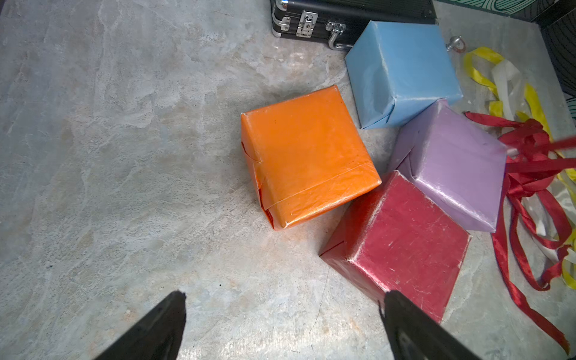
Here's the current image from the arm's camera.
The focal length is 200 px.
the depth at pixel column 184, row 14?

33.2 centimeters

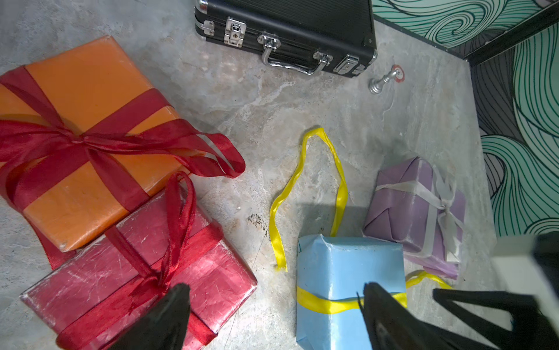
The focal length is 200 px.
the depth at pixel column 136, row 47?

26.7 centimeters

